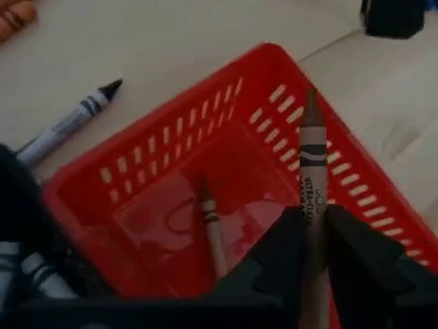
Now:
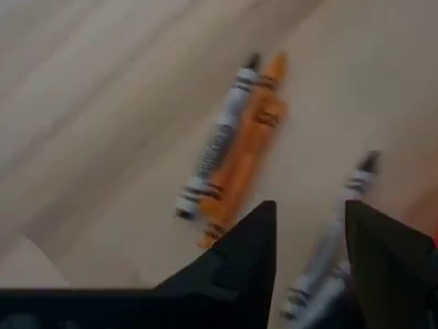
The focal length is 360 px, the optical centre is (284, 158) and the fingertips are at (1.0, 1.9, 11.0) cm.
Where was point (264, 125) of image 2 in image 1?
[3, 20]
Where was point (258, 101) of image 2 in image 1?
out of view
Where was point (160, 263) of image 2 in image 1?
out of view
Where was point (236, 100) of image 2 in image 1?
out of view
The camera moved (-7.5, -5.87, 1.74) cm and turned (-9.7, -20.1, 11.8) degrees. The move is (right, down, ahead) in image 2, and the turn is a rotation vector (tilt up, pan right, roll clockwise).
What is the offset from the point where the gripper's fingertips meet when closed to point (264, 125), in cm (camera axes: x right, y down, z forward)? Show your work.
Match in image 1: (3, 20)
Lens distortion: small
Corrected for the turn = (3, 20) rotated by (9.7, 20.1, -11.8) degrees = (134, 22)
Shift in x = 134 − 264 = -130 px
Pixels from centre = 134 − 284 = -150 px
Depth = (focal length × move right − pixels from centre × move ahead) ÷ shift = (360 × (-7.5) − (-150) × 1.74) ÷ (-130) = (-2700 − (-261)) ÷ (-130) = -2439 ÷ (-130) = 18.8 cm
Right of the camera = (x − centre x) × depth ÷ focal length = (264 − 284) × 18.8 ÷ 360 = -1.0 cm
Down from the camera = (y − centre y) × depth ÷ focal length = (125 − 158) × 18.8 ÷ 360 = -1.7 cm
From the fingertips = (right, down, depth) − fingertips = (-1.0, -1.7, 18.8) − (1.0, 1.9, 11.0) = (-2.0, -3.6, 7.8) cm
Between the fingers? no
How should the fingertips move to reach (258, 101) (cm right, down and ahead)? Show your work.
Match in image 1: out of view, so can't triangulate
Depth ≈ 18.3 cm
Right of the camera = (x − centre x) × depth ÷ focal length = (258 − 284) × 18.3 ÷ 360 = -1.3 cm
Down from the camera = (y − centre y) × depth ÷ focal length = (101 − 158) × 18.3 ÷ 360 = -2.9 cm
From the fingertips = (right, down, depth) − fingertips = (-1.3, -2.9, 18.3) − (1.0, 1.9, 11.0) = (-2.3, -4.8, 7.3) cm
Between the fingers? no
